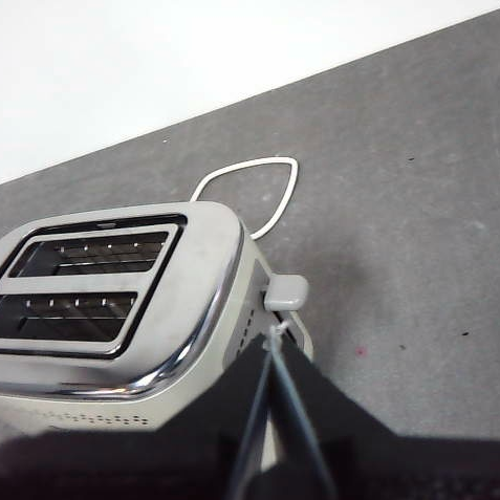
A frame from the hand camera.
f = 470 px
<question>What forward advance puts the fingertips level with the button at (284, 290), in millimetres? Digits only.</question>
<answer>175</answer>
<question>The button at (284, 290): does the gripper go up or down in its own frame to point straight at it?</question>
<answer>down</answer>
